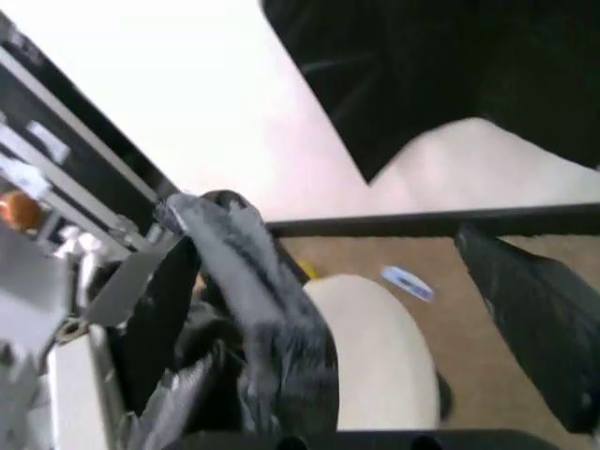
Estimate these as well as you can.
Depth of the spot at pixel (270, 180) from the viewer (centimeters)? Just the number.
69.5

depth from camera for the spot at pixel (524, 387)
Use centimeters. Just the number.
42.2

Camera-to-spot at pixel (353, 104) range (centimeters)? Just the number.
39.5

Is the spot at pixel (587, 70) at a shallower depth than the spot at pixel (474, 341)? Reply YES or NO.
YES

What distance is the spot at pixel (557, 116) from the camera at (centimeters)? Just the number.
29.2

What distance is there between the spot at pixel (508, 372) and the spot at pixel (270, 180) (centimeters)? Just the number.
51.0

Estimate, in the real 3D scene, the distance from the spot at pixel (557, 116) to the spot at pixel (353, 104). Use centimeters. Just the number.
21.1

